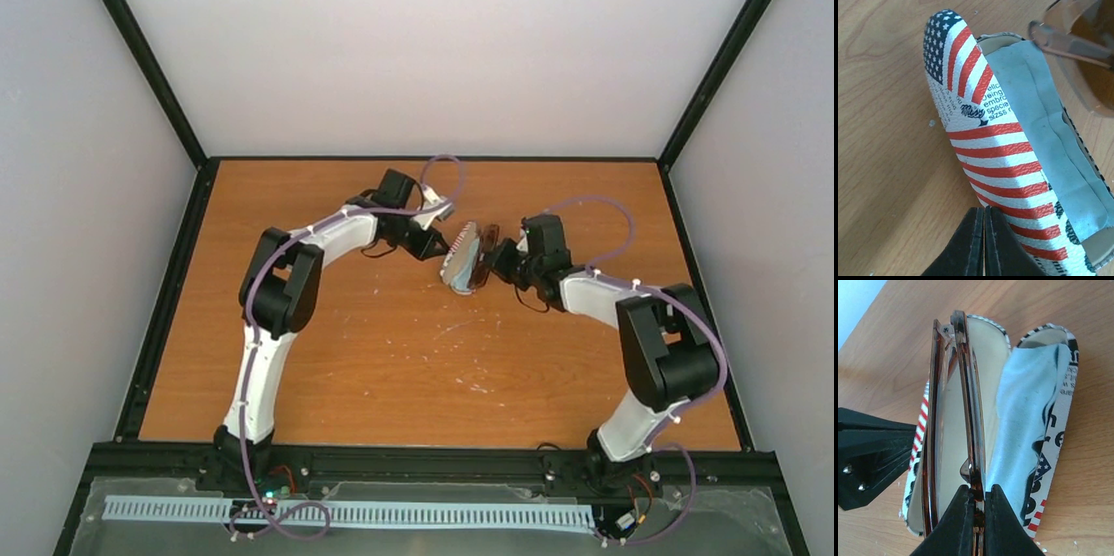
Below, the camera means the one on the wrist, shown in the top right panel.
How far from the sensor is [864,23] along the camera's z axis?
0.14 m

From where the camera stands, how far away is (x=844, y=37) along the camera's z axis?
0.14 m

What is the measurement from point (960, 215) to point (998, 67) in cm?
9.3

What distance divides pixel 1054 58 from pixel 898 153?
0.16 m

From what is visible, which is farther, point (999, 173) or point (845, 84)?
point (845, 84)

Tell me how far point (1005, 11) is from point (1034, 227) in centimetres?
18.0

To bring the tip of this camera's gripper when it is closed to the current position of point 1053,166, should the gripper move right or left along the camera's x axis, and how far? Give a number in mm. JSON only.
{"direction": "right", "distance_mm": 45}

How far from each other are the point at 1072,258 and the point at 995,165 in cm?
4.3

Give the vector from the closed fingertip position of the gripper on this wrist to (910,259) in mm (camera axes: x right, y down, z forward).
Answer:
(-38, 29, 24)

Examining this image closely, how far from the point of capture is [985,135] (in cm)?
8.4

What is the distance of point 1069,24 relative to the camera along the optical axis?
0.09 meters

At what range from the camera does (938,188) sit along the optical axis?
133 mm

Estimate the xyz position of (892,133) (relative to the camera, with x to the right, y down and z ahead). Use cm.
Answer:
(-4.8, -0.2, 13.2)

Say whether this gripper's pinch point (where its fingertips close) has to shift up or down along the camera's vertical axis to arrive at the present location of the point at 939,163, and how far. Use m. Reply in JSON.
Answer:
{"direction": "up", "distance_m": 0.020}

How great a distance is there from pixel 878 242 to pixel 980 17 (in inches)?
6.78

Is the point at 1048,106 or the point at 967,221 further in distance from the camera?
the point at 1048,106

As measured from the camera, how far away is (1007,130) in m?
0.08

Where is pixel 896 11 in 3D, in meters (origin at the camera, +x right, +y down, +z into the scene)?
(-0.054, -0.086, 0.153)

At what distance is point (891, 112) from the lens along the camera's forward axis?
13.5cm

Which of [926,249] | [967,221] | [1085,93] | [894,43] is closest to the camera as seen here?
[967,221]

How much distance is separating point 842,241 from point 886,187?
1.26 inches

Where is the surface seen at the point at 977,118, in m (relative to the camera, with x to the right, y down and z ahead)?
(0.001, -0.007, 0.084)

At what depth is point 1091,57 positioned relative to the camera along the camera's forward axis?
91 millimetres

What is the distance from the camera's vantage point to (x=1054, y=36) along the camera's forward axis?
0.09 m

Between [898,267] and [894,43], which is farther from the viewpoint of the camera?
[894,43]

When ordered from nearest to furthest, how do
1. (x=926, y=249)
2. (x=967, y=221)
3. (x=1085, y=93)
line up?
(x=967, y=221) < (x=1085, y=93) < (x=926, y=249)

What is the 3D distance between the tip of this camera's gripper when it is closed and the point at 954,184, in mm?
46
